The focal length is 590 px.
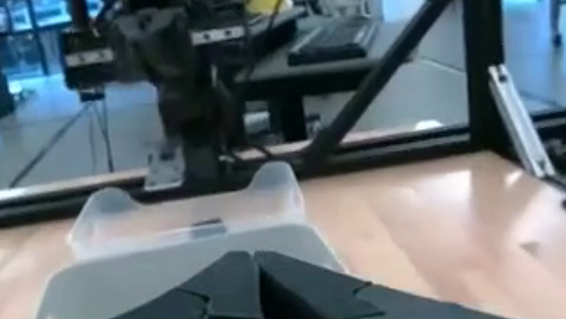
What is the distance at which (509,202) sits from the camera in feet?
2.06

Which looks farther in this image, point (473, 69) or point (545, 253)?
point (473, 69)

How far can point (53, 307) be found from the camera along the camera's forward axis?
0.38m

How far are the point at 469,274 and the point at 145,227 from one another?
0.29 metres

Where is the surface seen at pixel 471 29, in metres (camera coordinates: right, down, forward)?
(0.224, -0.157, 0.752)

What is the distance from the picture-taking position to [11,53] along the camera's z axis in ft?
14.14

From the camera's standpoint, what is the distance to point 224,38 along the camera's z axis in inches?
21.41

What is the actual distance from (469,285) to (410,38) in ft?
1.17

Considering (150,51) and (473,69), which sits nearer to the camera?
(150,51)

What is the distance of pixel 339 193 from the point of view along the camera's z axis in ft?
2.30

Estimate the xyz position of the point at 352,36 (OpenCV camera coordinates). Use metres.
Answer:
(0.139, -0.256, 1.265)

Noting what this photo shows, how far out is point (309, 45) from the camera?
4.064 feet

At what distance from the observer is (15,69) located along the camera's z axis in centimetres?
434.3

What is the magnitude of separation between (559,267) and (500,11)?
363 millimetres

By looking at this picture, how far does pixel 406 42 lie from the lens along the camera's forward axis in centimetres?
74.6

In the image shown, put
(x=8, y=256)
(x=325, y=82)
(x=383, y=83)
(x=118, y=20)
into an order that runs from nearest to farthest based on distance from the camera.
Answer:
(x=118, y=20), (x=8, y=256), (x=383, y=83), (x=325, y=82)

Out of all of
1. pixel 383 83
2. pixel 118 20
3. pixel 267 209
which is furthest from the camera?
pixel 383 83

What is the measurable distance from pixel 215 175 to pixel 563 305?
0.41 m

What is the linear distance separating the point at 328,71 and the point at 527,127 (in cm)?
50.6

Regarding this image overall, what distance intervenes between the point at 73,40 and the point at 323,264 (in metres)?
0.32

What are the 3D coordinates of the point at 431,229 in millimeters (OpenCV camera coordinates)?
(140, 68, 588)

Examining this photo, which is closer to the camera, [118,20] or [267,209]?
[118,20]

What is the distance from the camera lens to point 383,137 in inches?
32.36
